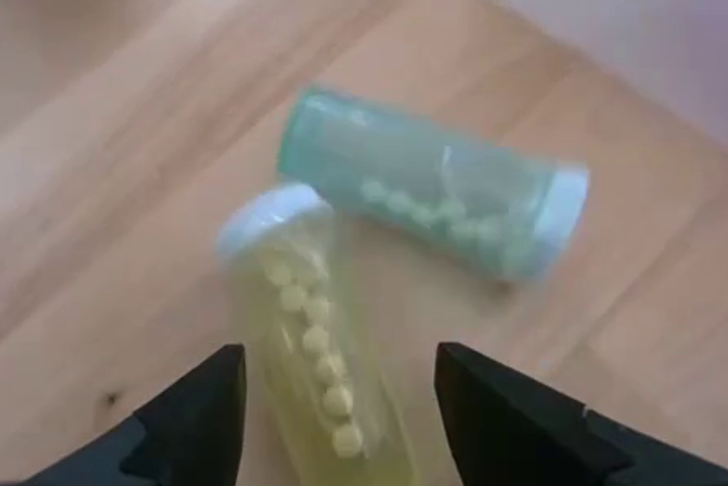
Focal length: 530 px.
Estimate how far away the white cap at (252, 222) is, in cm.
11.8
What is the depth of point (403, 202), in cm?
11.8
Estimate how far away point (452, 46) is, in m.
0.145
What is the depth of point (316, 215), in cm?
11.5
